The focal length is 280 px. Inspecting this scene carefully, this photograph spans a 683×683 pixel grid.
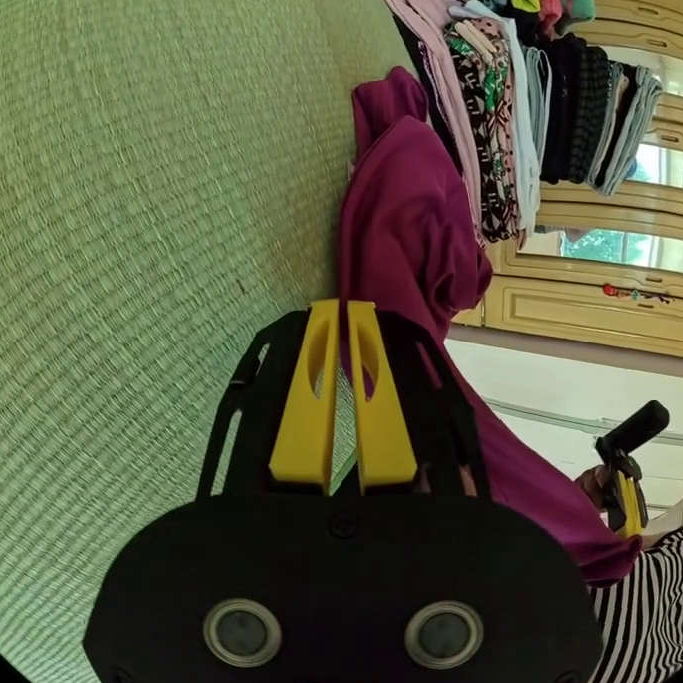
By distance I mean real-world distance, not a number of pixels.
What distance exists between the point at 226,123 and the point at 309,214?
0.083m

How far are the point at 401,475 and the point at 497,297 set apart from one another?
1664 millimetres

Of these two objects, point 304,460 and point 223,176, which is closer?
point 304,460

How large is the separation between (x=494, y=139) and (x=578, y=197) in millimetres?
1024

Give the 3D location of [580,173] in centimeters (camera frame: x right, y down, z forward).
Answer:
(71.0, -47.3, 54.4)

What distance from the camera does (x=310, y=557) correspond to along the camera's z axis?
46mm

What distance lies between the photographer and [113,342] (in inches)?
4.08

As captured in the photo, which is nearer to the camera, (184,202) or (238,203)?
(184,202)

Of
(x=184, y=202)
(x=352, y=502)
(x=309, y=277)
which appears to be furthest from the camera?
(x=309, y=277)

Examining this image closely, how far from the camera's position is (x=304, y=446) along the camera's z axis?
71mm

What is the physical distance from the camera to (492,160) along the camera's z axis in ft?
1.115

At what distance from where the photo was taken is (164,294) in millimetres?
120

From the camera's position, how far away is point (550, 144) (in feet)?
1.772

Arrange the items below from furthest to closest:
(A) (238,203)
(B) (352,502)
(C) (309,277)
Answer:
(C) (309,277), (A) (238,203), (B) (352,502)

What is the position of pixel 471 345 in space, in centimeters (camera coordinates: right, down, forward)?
(84.8, 4.1, 172.7)

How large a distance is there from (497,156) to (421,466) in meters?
0.462

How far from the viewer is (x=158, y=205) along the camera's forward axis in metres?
0.106

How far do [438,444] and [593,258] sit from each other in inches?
63.60

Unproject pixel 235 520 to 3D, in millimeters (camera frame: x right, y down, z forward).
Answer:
(-22, 38, 51)

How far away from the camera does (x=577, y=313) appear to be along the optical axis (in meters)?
1.234

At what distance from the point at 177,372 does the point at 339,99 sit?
0.238 meters

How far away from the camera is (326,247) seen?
0.202 metres

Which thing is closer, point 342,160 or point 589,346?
point 342,160
